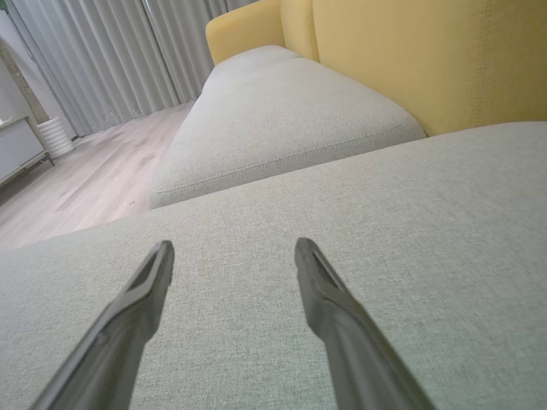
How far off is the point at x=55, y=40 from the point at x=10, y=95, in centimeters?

86.4 centimeters

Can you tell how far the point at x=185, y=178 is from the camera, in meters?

0.578 meters

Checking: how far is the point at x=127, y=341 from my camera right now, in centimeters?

6.4 centimeters

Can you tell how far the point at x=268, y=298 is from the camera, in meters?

0.212 meters

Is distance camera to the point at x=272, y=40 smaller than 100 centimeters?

no

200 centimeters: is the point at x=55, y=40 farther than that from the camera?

yes

